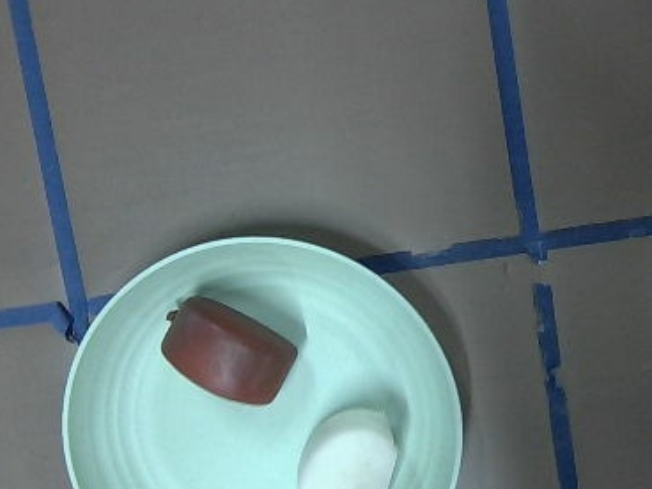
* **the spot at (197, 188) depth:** 17.2 inches.
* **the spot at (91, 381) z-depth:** 17.0 inches.
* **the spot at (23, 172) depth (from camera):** 17.6 inches.
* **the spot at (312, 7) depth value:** 16.5 inches.
